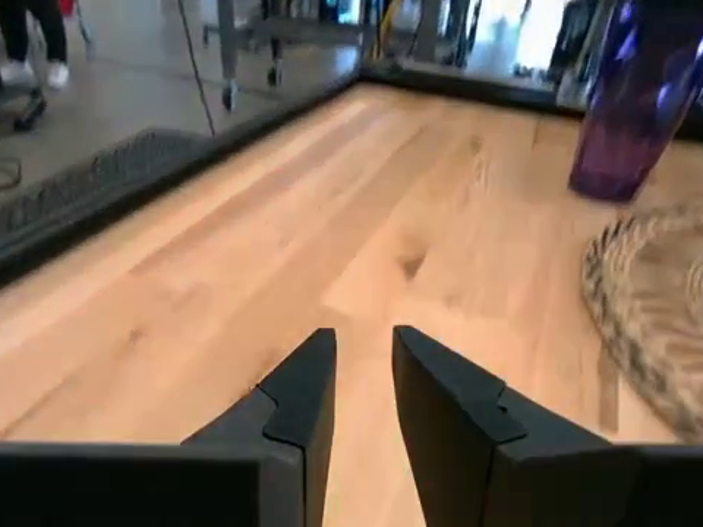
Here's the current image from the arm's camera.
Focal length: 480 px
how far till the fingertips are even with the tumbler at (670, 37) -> 11.8 in.
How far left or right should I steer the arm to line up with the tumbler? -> Right by 9.8 in.
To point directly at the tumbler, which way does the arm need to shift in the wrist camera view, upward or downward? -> Up.
